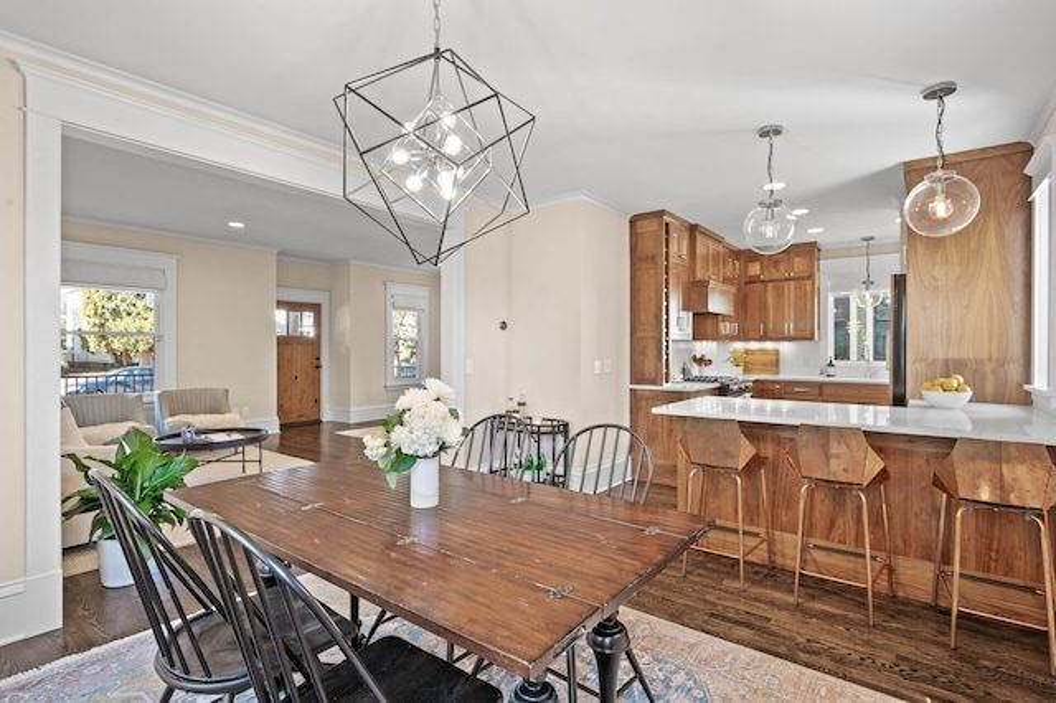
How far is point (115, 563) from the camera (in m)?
2.93
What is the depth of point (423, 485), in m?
1.90
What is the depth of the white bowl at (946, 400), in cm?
313.7
